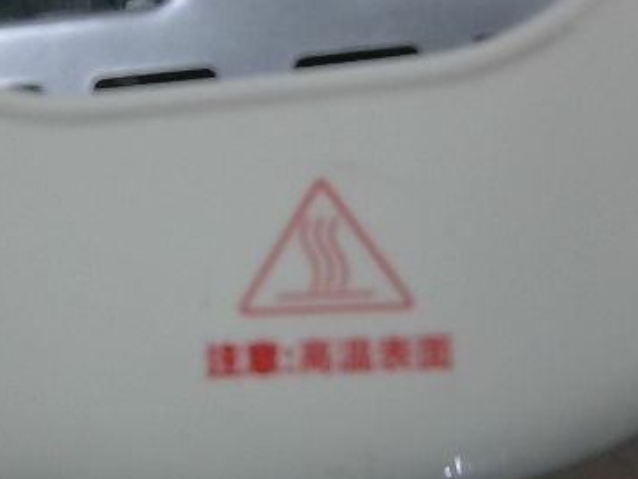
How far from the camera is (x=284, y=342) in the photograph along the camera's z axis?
0.084m

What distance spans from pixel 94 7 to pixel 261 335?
87 millimetres

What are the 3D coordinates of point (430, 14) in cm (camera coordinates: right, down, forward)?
(1.2, -2.4, 8.9)

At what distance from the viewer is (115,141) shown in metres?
0.083

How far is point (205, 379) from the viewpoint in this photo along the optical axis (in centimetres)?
8.4

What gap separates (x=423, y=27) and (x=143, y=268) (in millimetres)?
39

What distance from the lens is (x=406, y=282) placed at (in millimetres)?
84

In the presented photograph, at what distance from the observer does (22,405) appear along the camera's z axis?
8.5 centimetres

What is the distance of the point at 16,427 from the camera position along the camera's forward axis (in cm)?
8.6

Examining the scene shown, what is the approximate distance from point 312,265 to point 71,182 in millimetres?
27

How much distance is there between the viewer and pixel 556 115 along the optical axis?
0.280 ft

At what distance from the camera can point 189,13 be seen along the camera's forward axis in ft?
0.288

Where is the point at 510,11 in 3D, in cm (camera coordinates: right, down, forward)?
(2.0, -2.4, 8.8)

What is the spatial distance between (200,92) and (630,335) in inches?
2.03

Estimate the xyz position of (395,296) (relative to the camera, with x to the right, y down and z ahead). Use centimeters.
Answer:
(0.8, 0.6, 8.4)

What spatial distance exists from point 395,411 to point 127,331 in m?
0.029

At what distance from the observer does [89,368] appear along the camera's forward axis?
0.276ft
